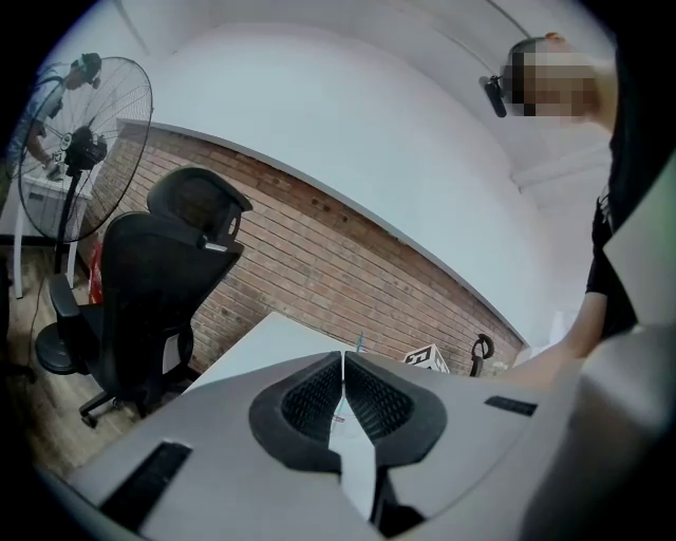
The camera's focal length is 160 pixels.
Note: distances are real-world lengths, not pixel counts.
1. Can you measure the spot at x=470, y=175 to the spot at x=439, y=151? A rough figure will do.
31 cm
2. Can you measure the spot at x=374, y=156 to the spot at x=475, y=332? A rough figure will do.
160 cm
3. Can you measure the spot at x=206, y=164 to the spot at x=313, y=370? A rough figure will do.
122 cm
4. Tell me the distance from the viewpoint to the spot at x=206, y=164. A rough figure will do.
It's about 69 cm away.
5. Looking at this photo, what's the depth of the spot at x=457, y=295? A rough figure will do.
104 cm or so.
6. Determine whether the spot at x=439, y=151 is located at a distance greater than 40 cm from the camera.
yes
